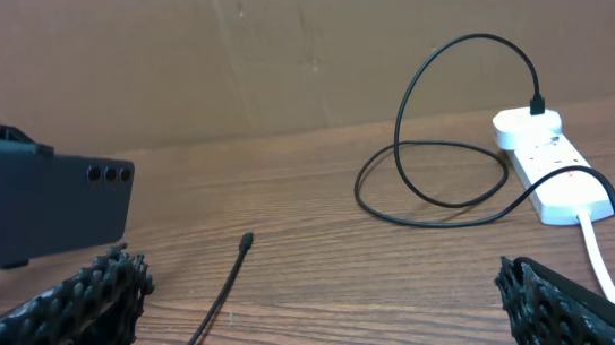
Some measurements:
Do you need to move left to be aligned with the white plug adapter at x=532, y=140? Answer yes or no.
no
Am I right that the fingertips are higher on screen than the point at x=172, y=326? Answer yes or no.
yes
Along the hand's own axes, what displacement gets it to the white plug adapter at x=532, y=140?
22.5 cm to the right, 9.9 cm down, 30.1 cm forward
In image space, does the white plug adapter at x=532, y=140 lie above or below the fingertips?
above
